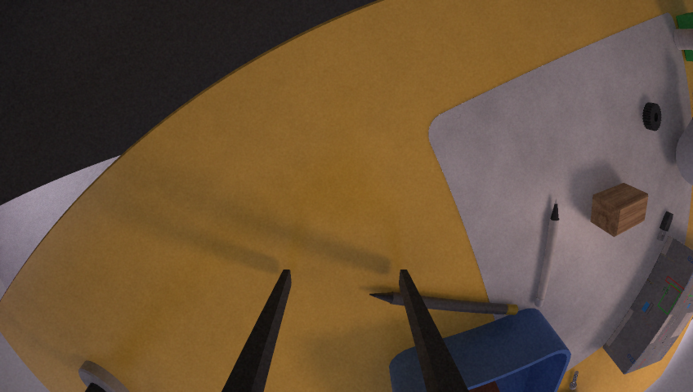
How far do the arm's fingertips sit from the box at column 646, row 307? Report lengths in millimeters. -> about 355 millimeters
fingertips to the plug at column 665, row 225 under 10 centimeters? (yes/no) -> no
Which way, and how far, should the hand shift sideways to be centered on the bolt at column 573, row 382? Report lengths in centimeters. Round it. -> right: 30 centimeters
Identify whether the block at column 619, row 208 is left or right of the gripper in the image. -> right
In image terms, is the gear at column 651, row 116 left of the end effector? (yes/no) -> no
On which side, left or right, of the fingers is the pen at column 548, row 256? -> right
